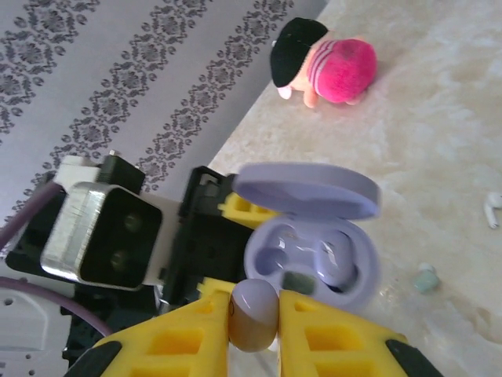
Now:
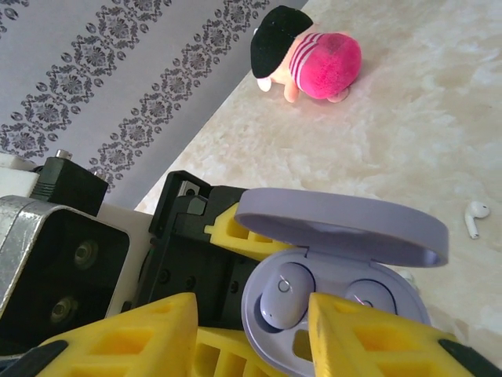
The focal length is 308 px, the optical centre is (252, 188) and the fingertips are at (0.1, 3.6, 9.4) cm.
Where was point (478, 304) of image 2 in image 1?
[499, 293]
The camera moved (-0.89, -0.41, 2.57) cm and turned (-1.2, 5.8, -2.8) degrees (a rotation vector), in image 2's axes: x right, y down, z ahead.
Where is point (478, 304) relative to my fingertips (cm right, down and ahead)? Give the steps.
Match in image 1: (499, 293)
Lens distortion: small
With the camera's turn undone = (499, 293) rotated by (1.2, -5.8, 2.8) degrees = (445, 289)
Shift in x = 445 - 478 = -33 px
Pixels from centre = 445 - 252 = 193 px
Depth = (focal length * move right - pixels from centre * move ahead) / shift = (308 * (-0.89) - 193 * 2.57) / (-33) = (-274.12 - 496.01) / (-33) = -770.13 / (-33) = 23.3 cm
Right of the camera ≈ 17.3 cm
Down from the camera ≈ 8.9 cm
From the fingertips = (right, down, depth) - fingertips = (17.3, 8.9, 23.3) - (0.1, 3.6, 9.4) = (17.2, 5.3, 13.9) cm
Would closing now pinch that exact spot? no
